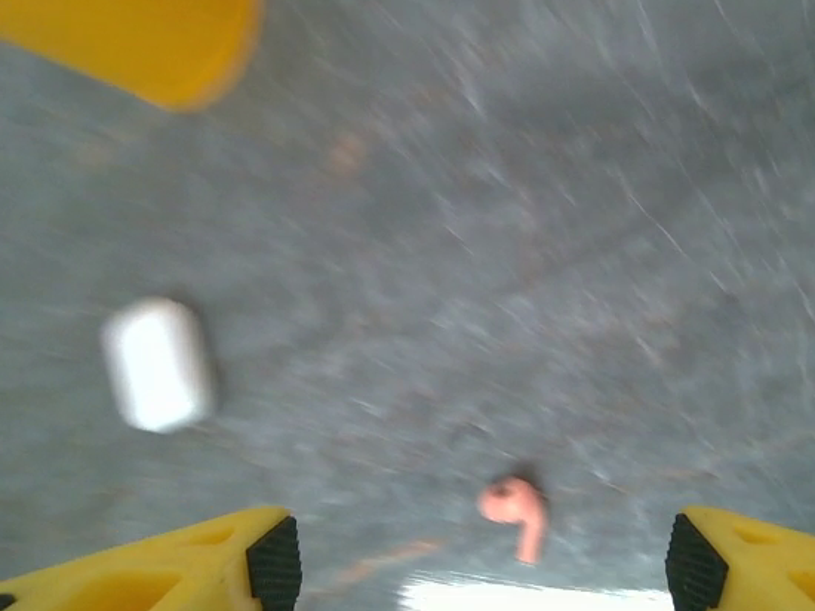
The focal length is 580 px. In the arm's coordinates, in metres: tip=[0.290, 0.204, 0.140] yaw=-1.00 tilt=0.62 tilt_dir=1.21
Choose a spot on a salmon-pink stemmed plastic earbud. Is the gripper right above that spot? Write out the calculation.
Salmon-pink stemmed plastic earbud: at (511, 500)
Where the gripper would land: (617, 421)
Gap right in the picture ≈ -0.036 m
Gap up in the picture ≈ -0.029 m
Picture right, in the arm's axes = (cos(yaw), sin(yaw)) = (cos(-1.00), sin(-1.00)) = (0.540, -0.841)
Picture up, in the arm's axes = (-sin(yaw), cos(yaw)) = (0.841, 0.540)
Move = gap right · picture right + gap up · picture up = -0.036 · (0.540, -0.841) + (-0.029) · (0.841, 0.540) = (-0.044, 0.015) m
Target = tip + move = (0.290, 0.204) + (-0.044, 0.015) = (0.246, 0.219) m
Length of the move = √((-0.044)² + 0.015²) = 0.046 m
Lined up (within 0.02 m)? 0.046 ≥ 0.02, so no
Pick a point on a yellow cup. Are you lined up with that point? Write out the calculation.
Yellow cup: at (163, 30)
Where the gripper would land: (617, 421)
Gap right in the picture ≈ -0.179 m
Gap up in the picture ≈ 0.159 m
Picture right, in the arm's axes = (cos(yaw), sin(yaw)) = (cos(-1.00), sin(-1.00)) = (0.540, -0.841)
Picture up, in the arm's axes = (-sin(yaw), cos(yaw)) = (0.841, 0.540)
Move = gap right · picture right + gap up · picture up = -0.179 · (0.540, -0.841) + 0.159 · (0.841, 0.540) = (0.037, 0.236) m
Target = tip + move = (0.290, 0.204) + (0.037, 0.236) = (0.327, 0.440) m
Length of the move = √(0.037² + 0.236²) = 0.239 m
Lined up (within 0.02 m)? 0.239 ≥ 0.02, so no
